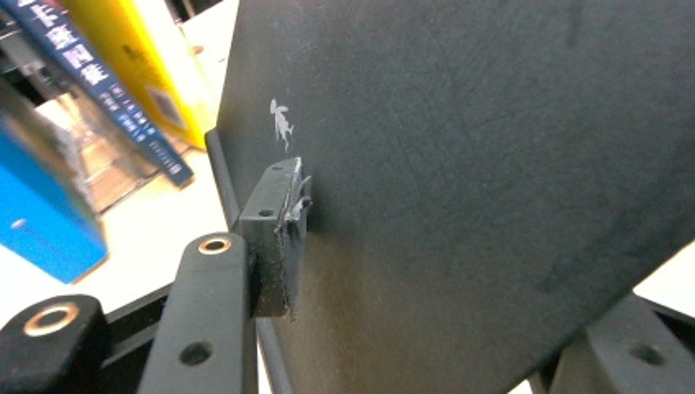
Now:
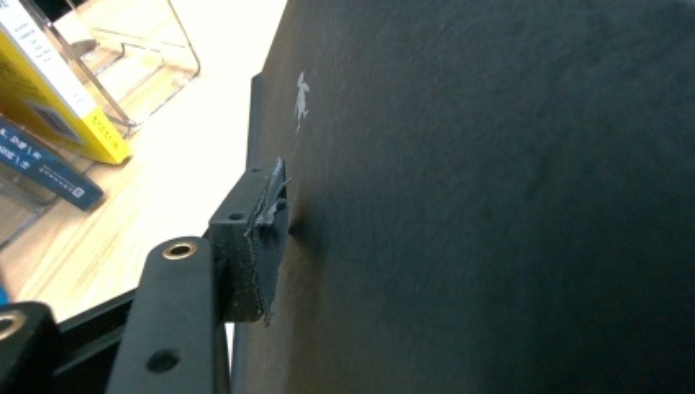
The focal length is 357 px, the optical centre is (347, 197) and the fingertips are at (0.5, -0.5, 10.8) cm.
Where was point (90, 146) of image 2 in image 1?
[190, 132]
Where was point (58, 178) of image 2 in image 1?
[163, 153]
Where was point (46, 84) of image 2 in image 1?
[168, 72]
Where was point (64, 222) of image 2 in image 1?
[158, 194]
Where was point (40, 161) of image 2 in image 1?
[152, 136]
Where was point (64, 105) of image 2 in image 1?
[178, 93]
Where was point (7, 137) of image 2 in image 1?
[133, 112]
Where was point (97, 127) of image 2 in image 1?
[199, 114]
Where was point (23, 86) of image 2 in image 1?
[149, 73]
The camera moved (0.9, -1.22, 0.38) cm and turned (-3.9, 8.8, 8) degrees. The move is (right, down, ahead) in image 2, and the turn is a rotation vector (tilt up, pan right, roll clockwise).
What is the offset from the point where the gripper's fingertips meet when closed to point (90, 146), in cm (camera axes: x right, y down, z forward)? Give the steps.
Same point in image 1: (190, 132)
Lens distortion: small
Corrected for the turn = (190, 132) rotated by (3.9, -8.8, -8) degrees = (106, 129)
Parallax in y = 129 - 146 = -17 px
Pixels from centre = 129 - 197 = -68 px
Depth = (focal length * move down - pixels from centre * move ahead) / parallax = (357 * (-1.22) - (-68) * 0.38) / (-17) = (-435.54 - (-25.84)) / (-17) = -409.7 / (-17) = 24.1 cm
Right of the camera ~ -17.5 cm
Down from the camera ~ -3.4 cm
Offset = (right, down, depth) - fingertips = (-17.5, -3.4, 24.1) - (0.5, -0.5, 10.8) = (-18.0, -2.9, 13.3) cm
Is that point where the fingertips would close? no
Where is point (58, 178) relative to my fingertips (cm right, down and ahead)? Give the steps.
Same point in image 1: (163, 153)
Lens distortion: small
Corrected for the turn = (163, 153) rotated by (3.9, -8.8, -8) degrees = (78, 156)
Parallax in y = 156 - 178 = -22 px
Pixels from centre = 156 - 197 = -41 px
Depth = (focal length * move down - pixels from centre * move ahead) / parallax = (357 * (-1.22) - (-41) * 0.38) / (-22) = (-435.54 - (-15.58)) / (-22) = -419.96 / (-22) = 19.1 cm
Right of the camera ~ -15.7 cm
Down from the camera ~ -1.0 cm
Offset = (right, down, depth) - fingertips = (-15.7, -1.0, 19.1) - (0.5, -0.5, 10.8) = (-16.2, -0.5, 8.3) cm
Is that point where the fingertips would close? no
